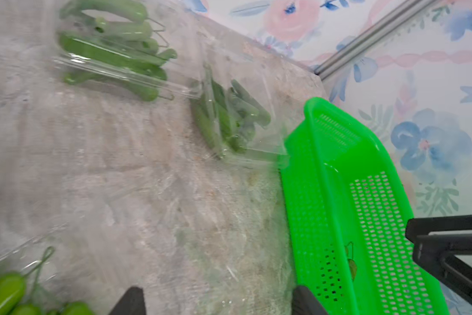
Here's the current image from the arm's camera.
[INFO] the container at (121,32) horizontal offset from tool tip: 11.0 cm left
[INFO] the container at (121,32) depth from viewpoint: 32.3 cm
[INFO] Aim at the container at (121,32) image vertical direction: Up
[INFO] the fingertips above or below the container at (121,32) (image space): Below
